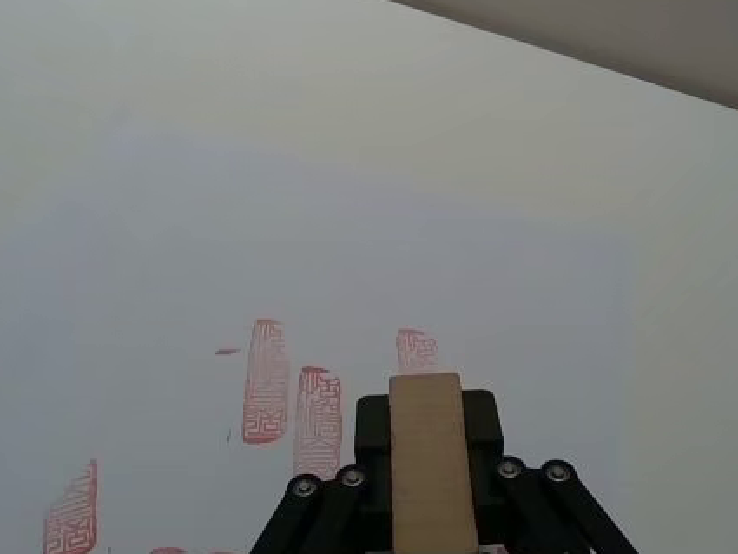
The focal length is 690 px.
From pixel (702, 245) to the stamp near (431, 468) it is 14.7cm.
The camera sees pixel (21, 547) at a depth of 16.3cm.
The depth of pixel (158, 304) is 20.8cm.
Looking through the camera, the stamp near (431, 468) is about 14.7cm away.
